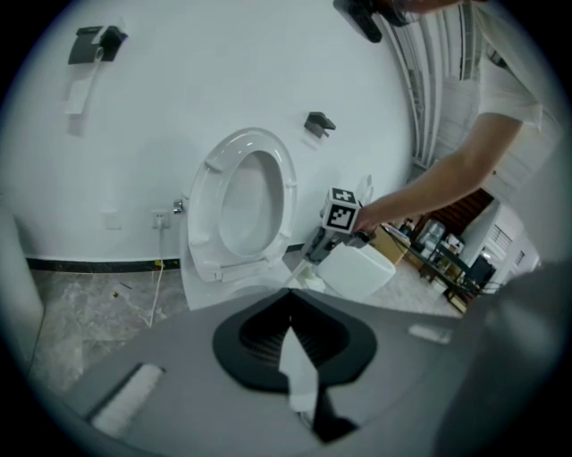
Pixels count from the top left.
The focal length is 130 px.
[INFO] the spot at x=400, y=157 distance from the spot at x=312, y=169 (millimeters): 2662
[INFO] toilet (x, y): x=246, y=200
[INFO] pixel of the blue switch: Not visible.
